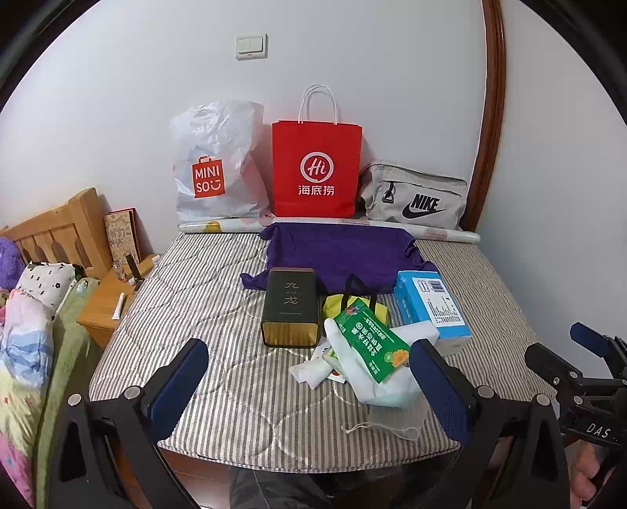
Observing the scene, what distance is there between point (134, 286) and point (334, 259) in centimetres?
66.8

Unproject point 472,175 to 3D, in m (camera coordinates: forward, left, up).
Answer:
(0.702, -0.613, 0.364)

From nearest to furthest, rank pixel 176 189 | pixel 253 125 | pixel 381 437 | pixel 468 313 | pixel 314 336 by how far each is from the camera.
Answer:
pixel 381 437
pixel 314 336
pixel 468 313
pixel 253 125
pixel 176 189

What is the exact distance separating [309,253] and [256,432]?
1.268ft

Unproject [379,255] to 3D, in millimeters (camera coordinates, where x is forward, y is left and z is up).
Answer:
(553, -164, 41)

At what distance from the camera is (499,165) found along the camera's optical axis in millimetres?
587

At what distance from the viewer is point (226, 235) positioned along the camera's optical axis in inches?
23.53

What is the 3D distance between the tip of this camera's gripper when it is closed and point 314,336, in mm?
215

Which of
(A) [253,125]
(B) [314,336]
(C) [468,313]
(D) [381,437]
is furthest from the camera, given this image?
(A) [253,125]

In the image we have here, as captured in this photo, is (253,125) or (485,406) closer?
(485,406)

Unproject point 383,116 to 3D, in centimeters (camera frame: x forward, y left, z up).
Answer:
(59.1, -22.0, 47.1)

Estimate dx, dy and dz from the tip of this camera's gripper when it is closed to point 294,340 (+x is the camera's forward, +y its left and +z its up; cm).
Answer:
(21.1, 2.3, -6.4)

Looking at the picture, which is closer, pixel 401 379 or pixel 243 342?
pixel 401 379

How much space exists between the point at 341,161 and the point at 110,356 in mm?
671

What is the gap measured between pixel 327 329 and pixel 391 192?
0.468 m

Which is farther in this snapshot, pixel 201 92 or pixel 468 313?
pixel 201 92

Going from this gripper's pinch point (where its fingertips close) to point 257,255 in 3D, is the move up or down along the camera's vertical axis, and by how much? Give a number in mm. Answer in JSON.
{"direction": "up", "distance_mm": 72}

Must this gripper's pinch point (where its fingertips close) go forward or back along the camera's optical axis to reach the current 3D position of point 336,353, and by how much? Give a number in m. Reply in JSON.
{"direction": "forward", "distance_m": 0.167}

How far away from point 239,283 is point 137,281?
50.4 centimetres

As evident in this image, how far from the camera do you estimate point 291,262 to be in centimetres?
51.0

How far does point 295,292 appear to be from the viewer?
0.358 meters

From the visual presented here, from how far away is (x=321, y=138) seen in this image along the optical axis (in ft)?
1.754

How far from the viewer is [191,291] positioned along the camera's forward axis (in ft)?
1.430

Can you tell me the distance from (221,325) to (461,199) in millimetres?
734

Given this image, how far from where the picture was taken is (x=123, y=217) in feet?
2.246

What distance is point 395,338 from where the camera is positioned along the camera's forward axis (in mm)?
262

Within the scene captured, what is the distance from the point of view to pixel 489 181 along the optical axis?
651 millimetres
